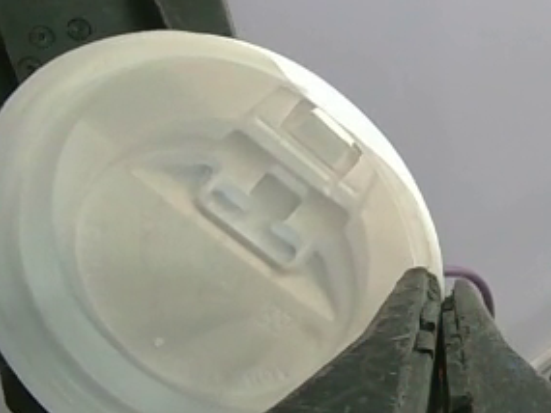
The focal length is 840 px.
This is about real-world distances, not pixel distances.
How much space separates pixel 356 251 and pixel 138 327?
0.146ft

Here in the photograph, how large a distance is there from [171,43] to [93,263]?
0.044m

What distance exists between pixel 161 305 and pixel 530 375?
90 mm

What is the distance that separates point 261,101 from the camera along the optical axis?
15.4 centimetres

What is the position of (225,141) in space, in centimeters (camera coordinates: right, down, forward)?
(-0.8, -1.2, 15.8)

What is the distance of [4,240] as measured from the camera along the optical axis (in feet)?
0.524

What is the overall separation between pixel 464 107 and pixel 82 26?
568 millimetres

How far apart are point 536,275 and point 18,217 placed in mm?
737

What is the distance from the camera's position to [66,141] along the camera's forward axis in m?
0.156

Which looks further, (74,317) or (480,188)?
(480,188)

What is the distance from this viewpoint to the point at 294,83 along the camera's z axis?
0.500 ft

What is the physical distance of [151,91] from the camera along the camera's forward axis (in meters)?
0.155

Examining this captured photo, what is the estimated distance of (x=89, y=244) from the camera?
16.6 centimetres

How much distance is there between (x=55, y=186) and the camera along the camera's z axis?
0.522 ft

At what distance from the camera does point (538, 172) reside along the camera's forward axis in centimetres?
78.9

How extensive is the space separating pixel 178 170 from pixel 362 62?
23.95 inches

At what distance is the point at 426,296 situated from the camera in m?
0.126

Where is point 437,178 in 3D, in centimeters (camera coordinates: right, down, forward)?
(15.6, -2.7, 78.5)

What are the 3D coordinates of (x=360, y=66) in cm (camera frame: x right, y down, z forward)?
(7.8, -12.6, 74.9)
